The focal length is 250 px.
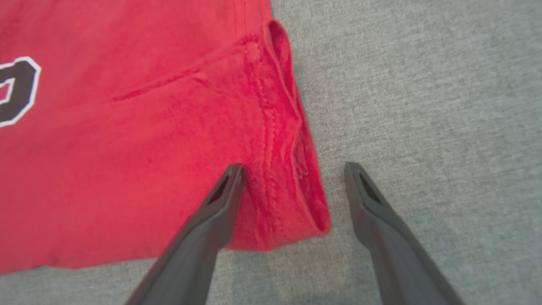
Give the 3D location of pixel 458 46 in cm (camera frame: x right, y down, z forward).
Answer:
(7.5, -4.2, 9.6)

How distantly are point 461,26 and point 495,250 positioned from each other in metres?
0.087

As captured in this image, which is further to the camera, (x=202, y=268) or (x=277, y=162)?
(x=277, y=162)

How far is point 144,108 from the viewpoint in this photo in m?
0.119

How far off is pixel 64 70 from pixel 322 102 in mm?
139

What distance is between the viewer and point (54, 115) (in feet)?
0.433

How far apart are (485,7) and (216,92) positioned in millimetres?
117

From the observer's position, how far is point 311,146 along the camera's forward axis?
0.330ft

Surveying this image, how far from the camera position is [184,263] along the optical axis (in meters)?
0.067

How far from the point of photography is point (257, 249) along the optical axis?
0.334ft

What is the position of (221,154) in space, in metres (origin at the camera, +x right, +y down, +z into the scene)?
(-0.021, 0.001, 0.109)

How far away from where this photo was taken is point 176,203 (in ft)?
0.364

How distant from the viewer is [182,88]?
0.378ft

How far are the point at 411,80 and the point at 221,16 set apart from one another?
0.288 ft

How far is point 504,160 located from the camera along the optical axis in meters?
0.086

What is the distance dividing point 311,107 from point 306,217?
4.5 centimetres

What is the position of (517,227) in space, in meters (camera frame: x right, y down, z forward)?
(0.087, 0.027, 0.083)

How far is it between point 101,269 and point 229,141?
8.5 centimetres

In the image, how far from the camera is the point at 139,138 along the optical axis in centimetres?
11.7

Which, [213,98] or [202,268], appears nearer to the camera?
[202,268]

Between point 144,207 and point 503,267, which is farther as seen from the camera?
point 144,207
